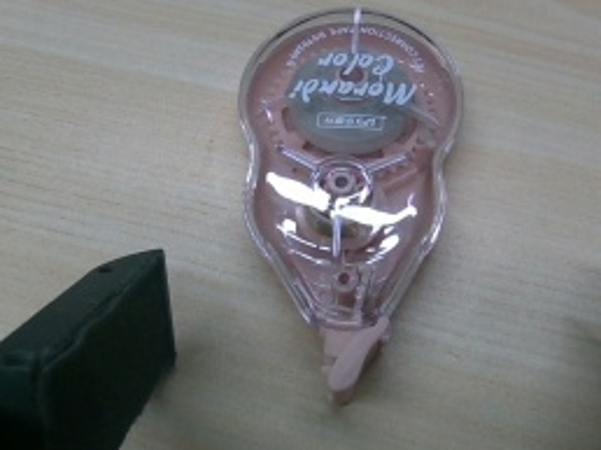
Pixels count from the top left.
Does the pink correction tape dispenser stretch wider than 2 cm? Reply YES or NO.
YES
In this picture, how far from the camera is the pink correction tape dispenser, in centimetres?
11 cm
